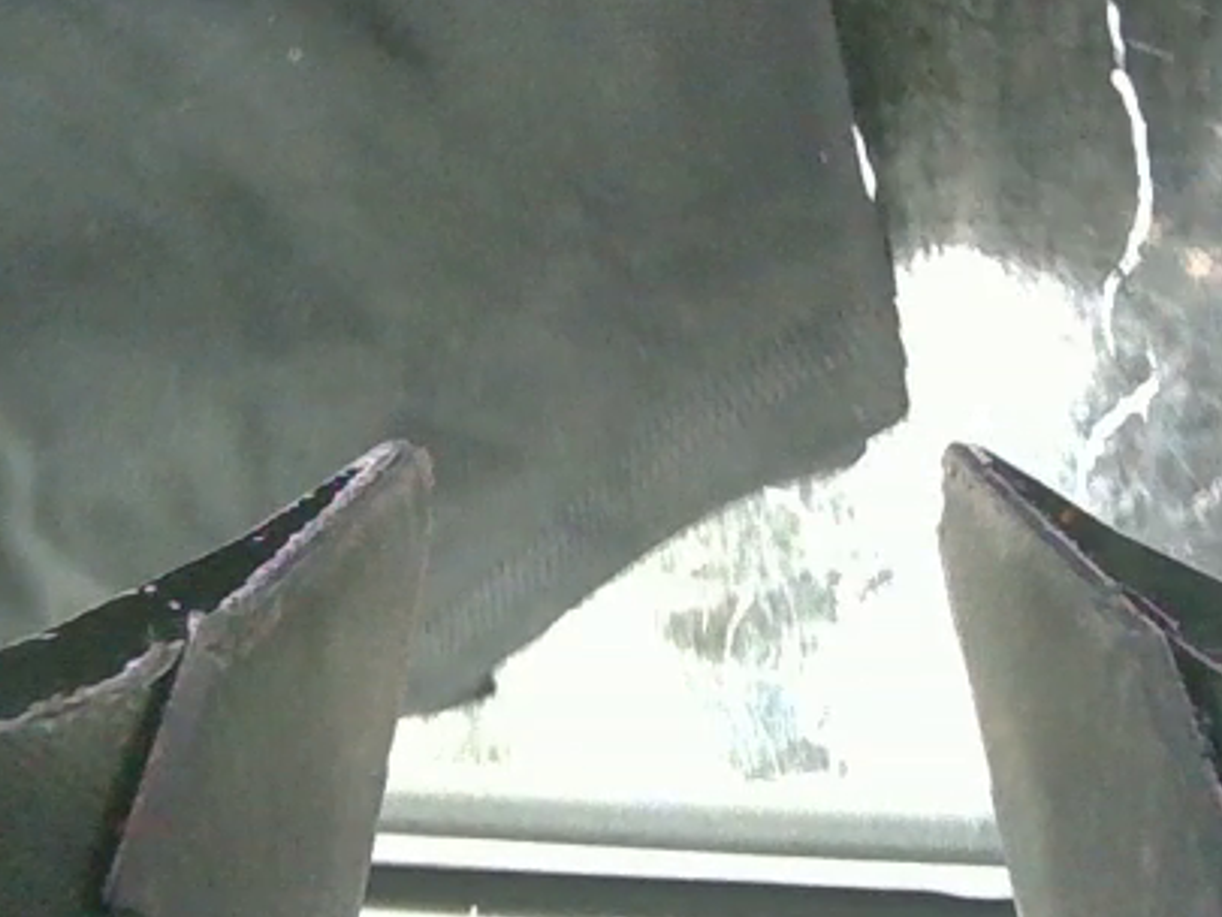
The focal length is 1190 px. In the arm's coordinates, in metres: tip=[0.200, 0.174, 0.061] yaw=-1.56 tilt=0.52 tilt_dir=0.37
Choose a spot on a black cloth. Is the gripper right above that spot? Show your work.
Black cloth: pixel (273, 37)
Going straight down, the gripper lands at: (743, 319)
Error right in the image ≈ -0.077 m
Error up in the image ≈ 0.046 m
Image right, in the arm's axes = (cos(yaw), sin(yaw)) = (cos(-1.56), sin(-1.56)) = (0.011, -1.000)
Image up, in the arm's axes = (-sin(yaw), cos(yaw)) = (1.000, 0.011)
Move = error right · image right + error up · image up = -0.077 · (0.011, -1.000) + 0.046 · (1.000, 0.011) = (0.045, 0.078) m
Target = tip + move = (0.200, 0.174) + (0.045, 0.078) = (0.245, 0.252) m
Distance to move = √(0.045² + 0.078²) = 0.090 m
Lined up (within 0.02 m)? 0.090 ≥ 0.02, so no
